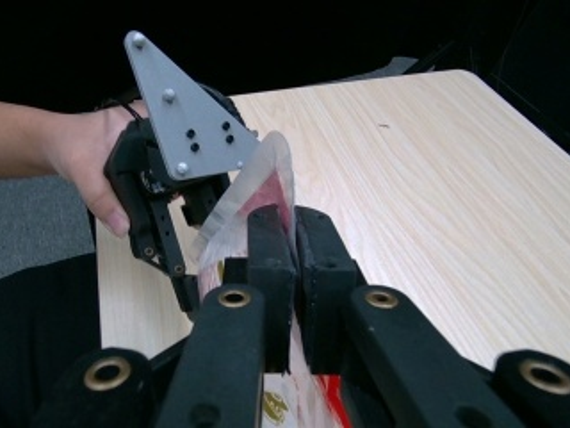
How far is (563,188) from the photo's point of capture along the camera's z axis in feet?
1.613

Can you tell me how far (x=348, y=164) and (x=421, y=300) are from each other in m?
0.182

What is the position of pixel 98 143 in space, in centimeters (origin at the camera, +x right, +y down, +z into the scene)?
(-12.1, -4.6, 24.1)

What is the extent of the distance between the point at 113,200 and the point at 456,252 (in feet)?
1.107

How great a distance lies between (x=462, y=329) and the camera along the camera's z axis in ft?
1.174

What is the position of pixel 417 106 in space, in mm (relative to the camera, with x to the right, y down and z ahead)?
(188, -154, 571)

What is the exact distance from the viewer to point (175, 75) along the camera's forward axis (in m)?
0.181

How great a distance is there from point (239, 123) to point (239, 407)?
17.5 cm

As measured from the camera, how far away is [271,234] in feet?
0.301

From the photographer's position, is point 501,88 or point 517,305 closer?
point 517,305

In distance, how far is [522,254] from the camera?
420 millimetres

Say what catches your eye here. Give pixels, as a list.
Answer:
- bag (253, 182)

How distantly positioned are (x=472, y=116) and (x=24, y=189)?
121.1 cm

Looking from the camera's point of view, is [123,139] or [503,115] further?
[503,115]

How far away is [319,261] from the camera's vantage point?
80 millimetres

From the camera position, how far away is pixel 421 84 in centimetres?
60.8

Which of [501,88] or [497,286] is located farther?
[501,88]

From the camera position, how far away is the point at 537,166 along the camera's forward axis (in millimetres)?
512
